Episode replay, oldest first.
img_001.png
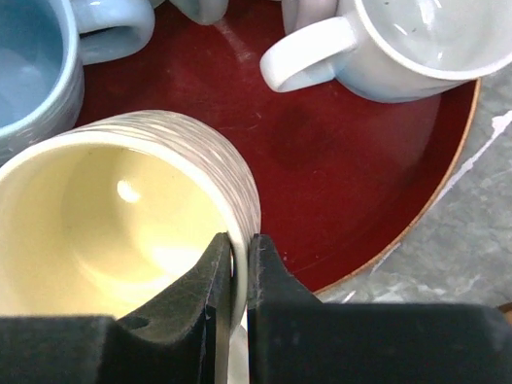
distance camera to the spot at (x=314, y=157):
25.8 centimeters
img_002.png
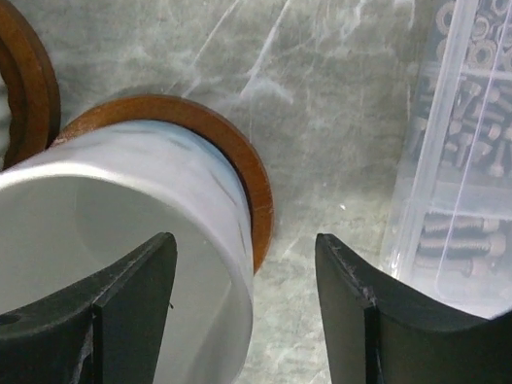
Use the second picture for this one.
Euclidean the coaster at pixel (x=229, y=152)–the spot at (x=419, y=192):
8.0 centimeters
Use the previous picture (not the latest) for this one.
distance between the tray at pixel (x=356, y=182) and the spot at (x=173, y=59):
13.4 centimeters
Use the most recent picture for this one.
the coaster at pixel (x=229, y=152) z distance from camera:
18.3 centimeters
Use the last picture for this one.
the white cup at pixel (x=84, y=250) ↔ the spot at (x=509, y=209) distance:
19.7 centimeters
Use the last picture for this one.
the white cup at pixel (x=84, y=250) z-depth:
19.0 centimeters
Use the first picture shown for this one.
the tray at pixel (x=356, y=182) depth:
25.9 centimeters
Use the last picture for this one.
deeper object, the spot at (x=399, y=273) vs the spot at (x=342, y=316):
the spot at (x=399, y=273)
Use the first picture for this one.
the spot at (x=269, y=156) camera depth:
25.7 centimeters
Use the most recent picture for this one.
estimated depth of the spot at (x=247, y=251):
13.4 centimeters
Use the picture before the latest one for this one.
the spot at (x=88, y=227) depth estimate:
18.1 centimeters
